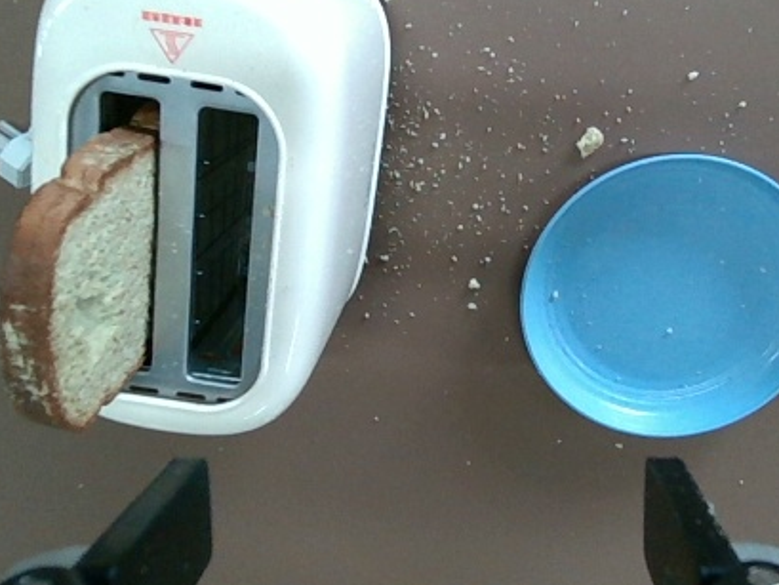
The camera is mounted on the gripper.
### Is the straight-line separation between the bread and the gripper's fingertips at most 260 millimetres?
yes

### In the frame, are the jaws right or left of the white toaster?
right

### Which horizontal direction does the white toaster take toward the blue plate @ <675, 290> in this image, right or left?
right

